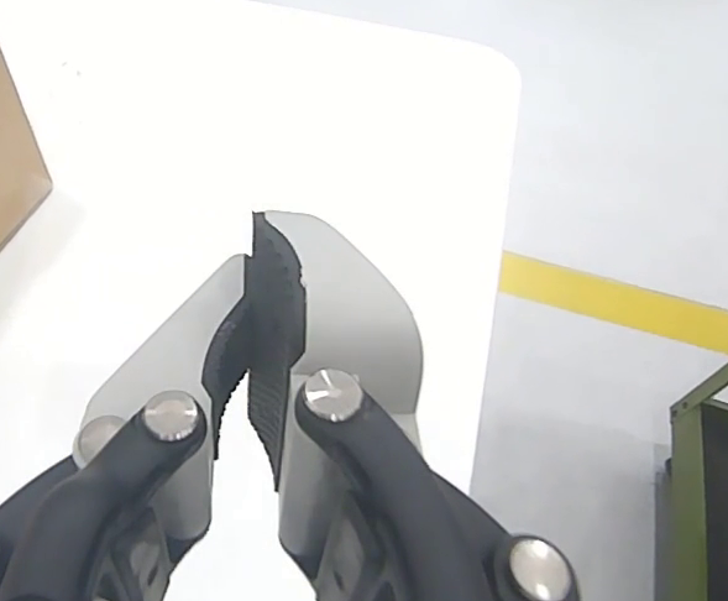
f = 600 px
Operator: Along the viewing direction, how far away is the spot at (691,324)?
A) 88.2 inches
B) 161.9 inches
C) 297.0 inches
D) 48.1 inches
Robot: D)
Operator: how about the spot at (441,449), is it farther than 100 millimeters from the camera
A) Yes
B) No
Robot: A)
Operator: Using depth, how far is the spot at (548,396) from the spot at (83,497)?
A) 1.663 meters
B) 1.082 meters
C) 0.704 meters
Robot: B)
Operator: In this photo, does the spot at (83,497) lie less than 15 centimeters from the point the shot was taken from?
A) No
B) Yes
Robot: B)
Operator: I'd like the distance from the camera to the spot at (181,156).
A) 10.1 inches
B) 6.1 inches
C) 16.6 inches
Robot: C)
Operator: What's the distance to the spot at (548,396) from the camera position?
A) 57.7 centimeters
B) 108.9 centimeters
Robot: B)
